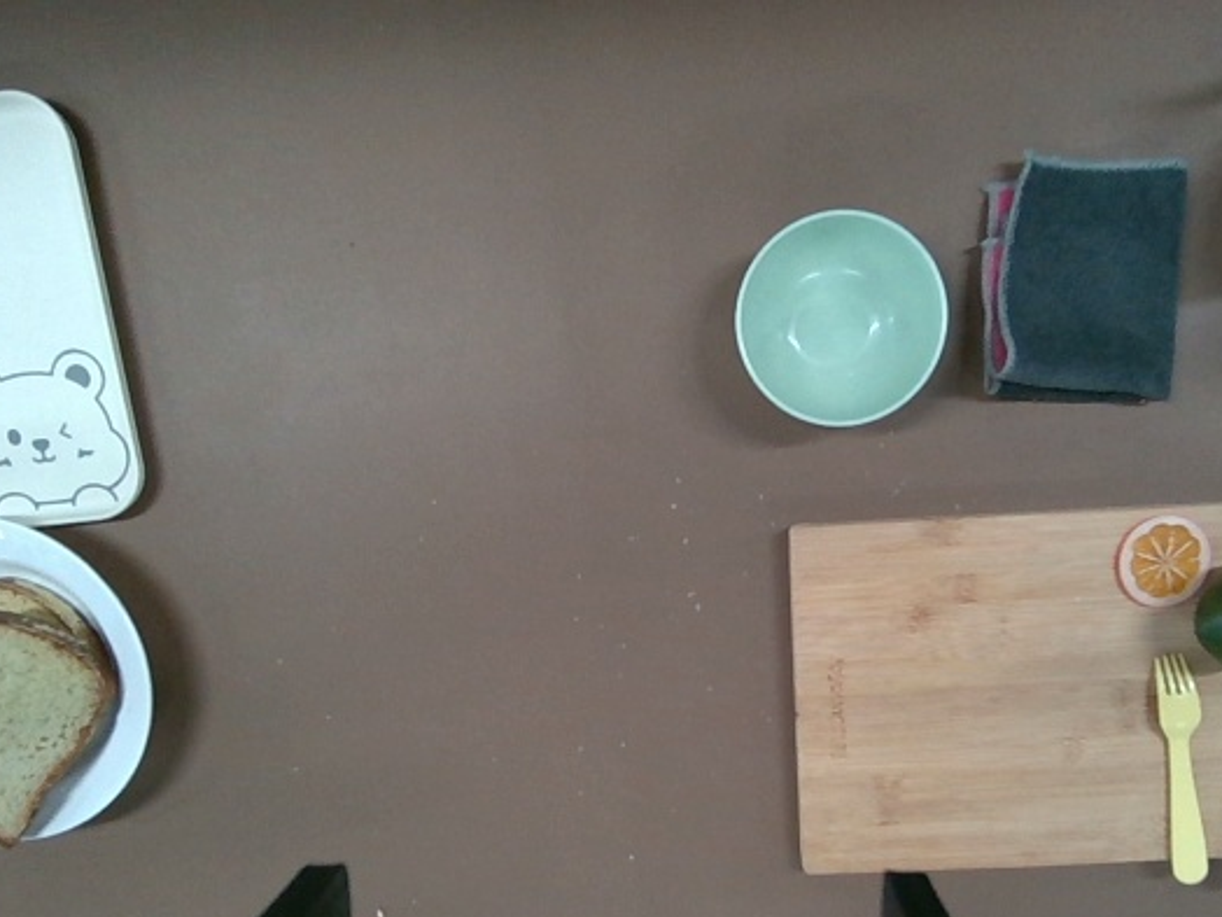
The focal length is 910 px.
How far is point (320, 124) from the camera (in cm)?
56.0
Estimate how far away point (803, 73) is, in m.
0.54
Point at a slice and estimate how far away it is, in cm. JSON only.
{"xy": [22, 701], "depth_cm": 57.7}
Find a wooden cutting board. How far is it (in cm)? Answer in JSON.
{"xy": [975, 694], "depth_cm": 58.6}
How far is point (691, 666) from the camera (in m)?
0.61
